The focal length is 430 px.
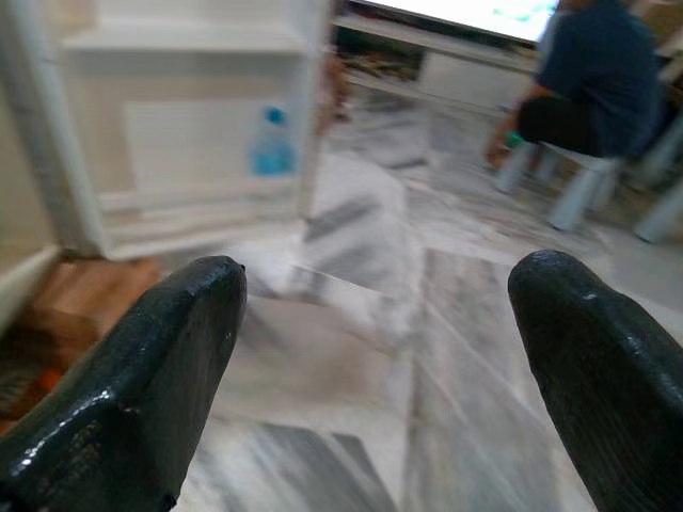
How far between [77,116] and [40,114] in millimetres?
51

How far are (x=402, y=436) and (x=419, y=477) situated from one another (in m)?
0.08

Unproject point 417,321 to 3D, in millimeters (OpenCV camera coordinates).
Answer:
(196, 182, 1107)

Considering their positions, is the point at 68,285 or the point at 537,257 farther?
the point at 68,285

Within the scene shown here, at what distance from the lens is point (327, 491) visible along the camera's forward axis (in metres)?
0.78

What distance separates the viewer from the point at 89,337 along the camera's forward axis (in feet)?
2.56

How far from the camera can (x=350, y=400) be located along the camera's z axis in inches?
35.96

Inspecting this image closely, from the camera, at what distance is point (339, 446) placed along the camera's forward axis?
0.84 m

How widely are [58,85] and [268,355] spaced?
628mm

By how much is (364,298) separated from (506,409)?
42.2 centimetres

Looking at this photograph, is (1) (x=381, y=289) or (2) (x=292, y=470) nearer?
(2) (x=292, y=470)

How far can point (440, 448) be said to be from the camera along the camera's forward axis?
0.88 metres

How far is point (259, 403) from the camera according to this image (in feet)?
2.87

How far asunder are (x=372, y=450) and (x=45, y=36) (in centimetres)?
84.3

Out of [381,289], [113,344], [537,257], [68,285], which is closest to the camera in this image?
[113,344]

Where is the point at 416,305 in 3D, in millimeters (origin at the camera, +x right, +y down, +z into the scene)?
(200, 147, 1149)

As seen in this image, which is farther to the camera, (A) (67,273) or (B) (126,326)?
(A) (67,273)

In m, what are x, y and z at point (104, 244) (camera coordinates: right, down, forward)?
(-0.436, -0.010, 0.792)

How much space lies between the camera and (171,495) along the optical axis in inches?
2.84

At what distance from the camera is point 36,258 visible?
0.75m

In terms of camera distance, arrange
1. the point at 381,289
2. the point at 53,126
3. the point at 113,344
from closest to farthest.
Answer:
the point at 113,344 → the point at 53,126 → the point at 381,289

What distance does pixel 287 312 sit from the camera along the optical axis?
1052 mm

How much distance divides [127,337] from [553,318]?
7.5 cm
